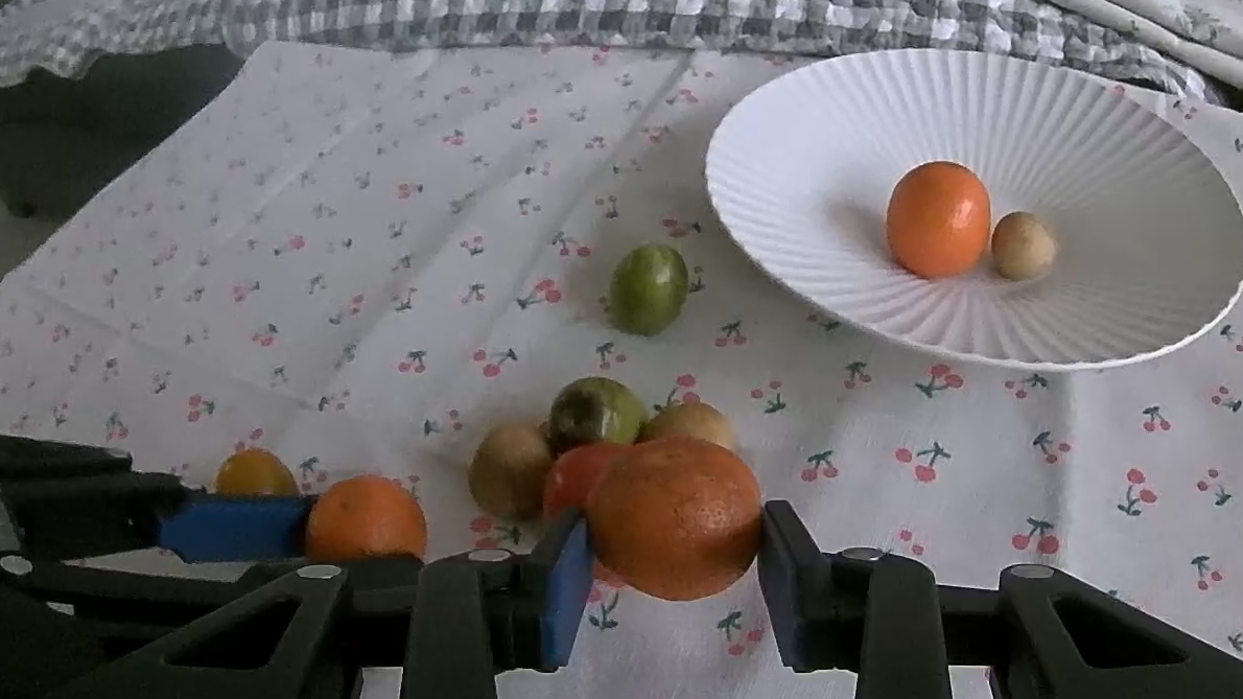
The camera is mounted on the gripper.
need width of the lime at 651,278

Approximately 1.1 inches.

Which of the lime at 651,278 or the white ribbed plate at 807,160 is the shorter distance from the camera?

The lime.

Find the distance between the larger orange at 940,208 and the camera.

Approximately 10.4 inches.

